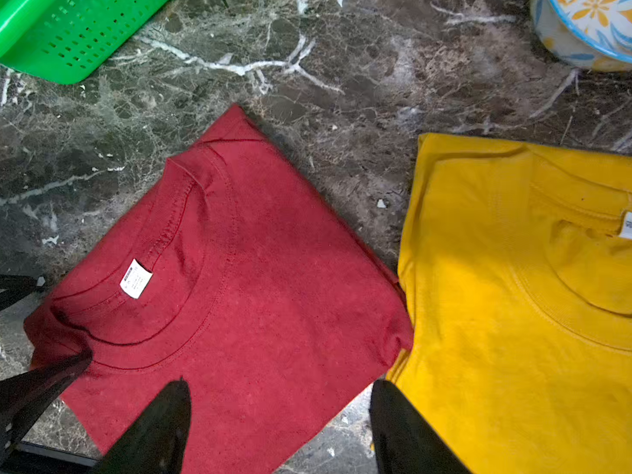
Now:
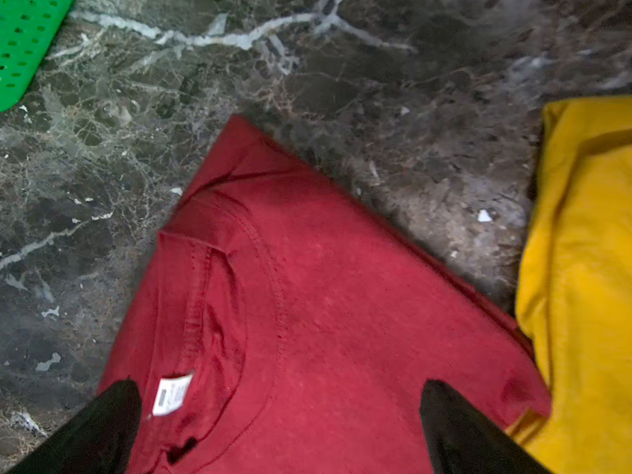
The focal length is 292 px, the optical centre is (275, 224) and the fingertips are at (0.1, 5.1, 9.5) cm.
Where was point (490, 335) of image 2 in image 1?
[376, 282]
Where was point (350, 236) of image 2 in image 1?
[292, 194]
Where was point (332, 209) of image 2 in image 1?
[283, 172]
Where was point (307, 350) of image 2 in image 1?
[247, 274]
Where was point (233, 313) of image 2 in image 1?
[198, 236]
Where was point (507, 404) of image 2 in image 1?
[387, 342]
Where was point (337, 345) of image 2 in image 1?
[269, 273]
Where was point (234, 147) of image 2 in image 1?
[227, 122]
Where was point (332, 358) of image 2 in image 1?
[263, 283]
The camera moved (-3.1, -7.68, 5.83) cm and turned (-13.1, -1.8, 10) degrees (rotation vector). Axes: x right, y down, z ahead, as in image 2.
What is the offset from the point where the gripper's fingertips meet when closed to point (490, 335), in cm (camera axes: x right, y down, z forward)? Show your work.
Same point in image 1: (376, 282)
Lens distortion: small
Corrected for the turn = (376, 282) rotated by (13.1, 1.8, -10) degrees = (388, 196)
Shift in y = 196 − 335 = -139 px
Pixels from centre = 196 − 224 = -28 px
Depth = (focal length × move down − pixels from centre × move ahead) ÷ shift = (292 × (-7.68) − (-28) × 5.83) ÷ (-139) = (-2242.56 − (-163.24)) ÷ (-139) = -2079.32 ÷ (-139) = 15.0 cm
Right of the camera ≈ 11.1 cm
Down from the camera ≈ 5.3 cm
Offset = (right, down, depth) − fingertips = (11.1, 5.3, 15.0) − (0.1, 5.1, 9.5) = (11.0, 0.2, 5.5) cm
Between the fingers? no
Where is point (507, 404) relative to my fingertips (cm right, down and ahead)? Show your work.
Same point in image 1: (387, 342)
Lens distortion: small
Corrected for the turn = (387, 342) rotated by (13.1, 1.8, -10) degrees = (404, 250)
Shift in y = 250 − 404 = -154 px
Pixels from centre = 250 − 224 = 26 px
Depth = (focal length × move down − pixels from centre × move ahead) ÷ shift = (292 × (-7.68) − 26 × 5.83) ÷ (-154) = (-2242.56 − 151.58) ÷ (-154) = -2394.14 ÷ (-154) = 15.5 cm
Right of the camera ≈ 12.4 cm
Down from the camera ≈ 9.0 cm
Offset = (right, down, depth) − fingertips = (12.4, 9.0, 15.5) − (0.1, 5.1, 9.5) = (12.3, 3.9, 6.0) cm
Between the fingers? no
